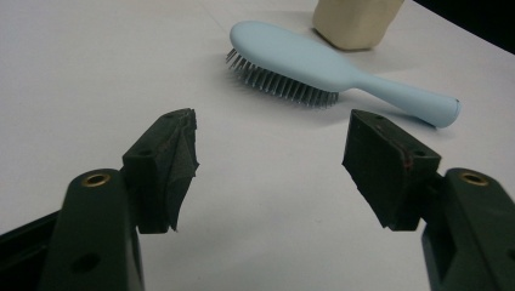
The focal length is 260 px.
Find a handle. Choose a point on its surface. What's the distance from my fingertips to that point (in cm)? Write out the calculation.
Where the fingertips would meet: pixel (269, 134), depth ≈ 10.8 cm
Handle: pixel (435, 107), depth ≈ 24.7 cm
Ahead = object depth - fingertip depth = 24.7 - 10.8 = 13.9 cm
Right of the fingertips ≈ 16.3 cm
Down from the fingertips ≈ -3.2 cm
Total distance = sqrt(ahead^2 + right^2 + down^2) = sqrt(13.9^2 + 16.3^2 + (-3.2)^2) = 21.7 cm
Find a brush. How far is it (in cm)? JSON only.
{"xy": [283, 63], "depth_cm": 21.6}
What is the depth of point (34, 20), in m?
0.25
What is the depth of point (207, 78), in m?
0.25
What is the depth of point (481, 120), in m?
0.30
